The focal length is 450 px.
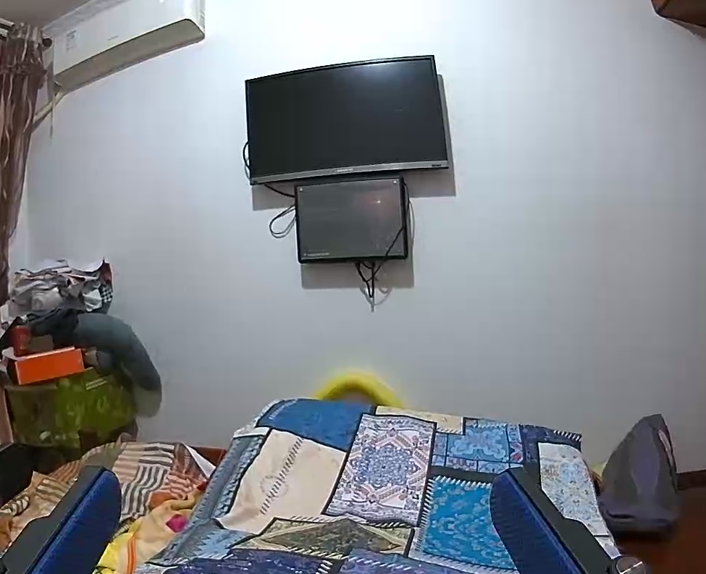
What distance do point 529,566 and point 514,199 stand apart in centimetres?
157.0

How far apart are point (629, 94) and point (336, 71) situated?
1.150 meters

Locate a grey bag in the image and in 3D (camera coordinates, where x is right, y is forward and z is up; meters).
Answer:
(639, 478), at (1.025, 1.222, -0.613)

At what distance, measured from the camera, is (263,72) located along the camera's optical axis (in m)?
1.665

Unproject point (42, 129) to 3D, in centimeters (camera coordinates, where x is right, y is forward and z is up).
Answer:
(-162.9, 189.4, 92.7)

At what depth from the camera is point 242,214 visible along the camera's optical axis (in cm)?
171.3

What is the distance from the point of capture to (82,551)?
3.21 inches

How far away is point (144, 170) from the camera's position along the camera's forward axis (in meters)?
1.786

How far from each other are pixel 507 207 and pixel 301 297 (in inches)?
32.92

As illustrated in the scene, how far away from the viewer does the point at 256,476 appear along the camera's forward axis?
76.0 centimetres

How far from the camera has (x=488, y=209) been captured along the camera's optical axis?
1.539 m

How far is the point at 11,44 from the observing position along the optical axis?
1621 mm

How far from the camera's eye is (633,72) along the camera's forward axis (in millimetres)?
1389

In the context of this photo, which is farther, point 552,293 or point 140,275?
point 140,275

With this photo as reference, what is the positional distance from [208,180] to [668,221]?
183.4 centimetres

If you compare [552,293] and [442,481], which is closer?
[442,481]

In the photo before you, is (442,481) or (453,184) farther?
(453,184)

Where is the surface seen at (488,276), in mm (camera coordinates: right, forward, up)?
(484, 1553, 47)
